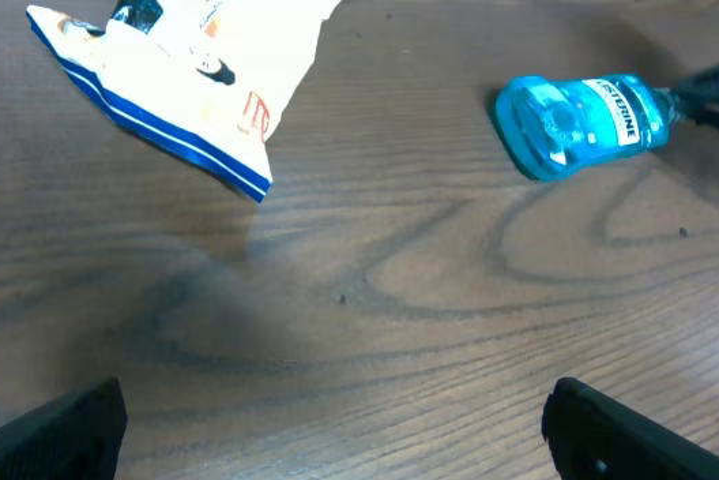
Question: Tell me how far into the scene the snack bag sits, measured from the camera. Answer in a sentence.
Answer: The photo places the snack bag at a depth of 7.4 in.

Question: Give the depth of the blue mouthwash bottle seen at x=576, y=123 relative to the camera. Answer in a sentence.
Answer: The blue mouthwash bottle seen at x=576, y=123 appears at a camera distance of 11.4 in.

Question: Need to know how long the blue mouthwash bottle seen at x=576, y=123 is before moving on. Answer in a sentence.
Answer: The estimate for the length of the blue mouthwash bottle seen at x=576, y=123 is 4.8 in.

